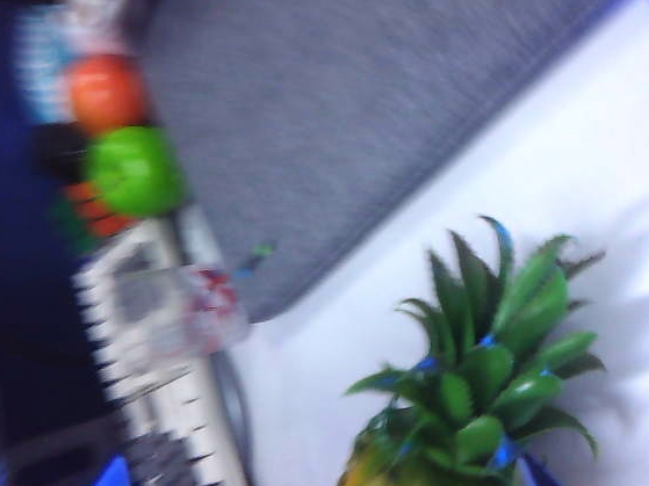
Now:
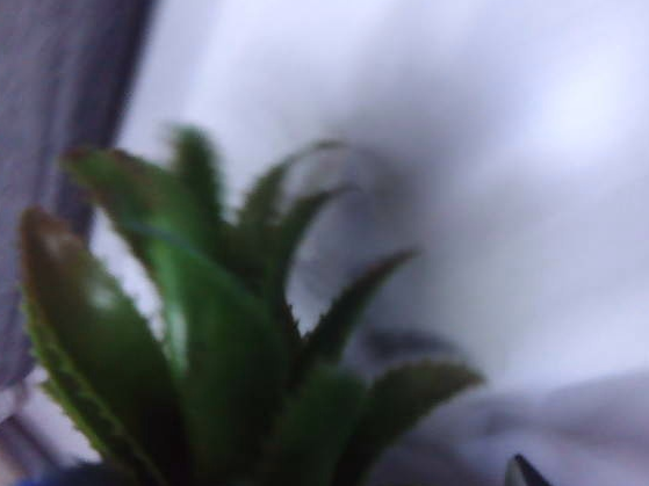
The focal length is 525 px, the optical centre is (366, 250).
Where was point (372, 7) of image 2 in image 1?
[548, 182]
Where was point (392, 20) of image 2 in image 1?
[555, 189]
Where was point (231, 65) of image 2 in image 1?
[477, 186]
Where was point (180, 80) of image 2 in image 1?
[448, 185]
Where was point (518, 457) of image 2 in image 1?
on the gripper
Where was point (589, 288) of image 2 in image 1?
[610, 311]
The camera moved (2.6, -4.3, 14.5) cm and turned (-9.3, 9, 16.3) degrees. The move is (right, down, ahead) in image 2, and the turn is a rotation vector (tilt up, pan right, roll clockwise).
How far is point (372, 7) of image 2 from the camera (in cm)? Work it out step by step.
Same point in image 1: (548, 182)
Lens distortion: small
Without the rotation = (548, 182) rotated by (9.3, -9, -16.3) degrees = (428, 60)
Parallax in x = 428 − 372 = 56 px
Pixels from centre = 428 − 366 = 62 px
Depth = (focal length × move right − pixels from centre × move ahead) / parallax = (525 × 2.6 − 62 × 14.5) / 56 = (1365 − 899) / 56 = 466 / 56 = 8.3 cm
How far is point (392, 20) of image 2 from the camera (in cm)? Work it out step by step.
Same point in image 1: (555, 189)
Lens distortion: small
Without the rotation = (555, 189) rotated by (9.3, -9, -16.3) degrees = (436, 66)
Parallax in y = 66 − 20 = 46 px
Pixels from centre = 66 − 250 = -184 px
Depth = (focal length × move down − pixels from centre × move ahead) / parallax = (525 × (-4.3) − (-184) × 14.5) / 46 = (-2257.5 − (-2668)) / 46 = 410.5 / 46 = 8.9 cm
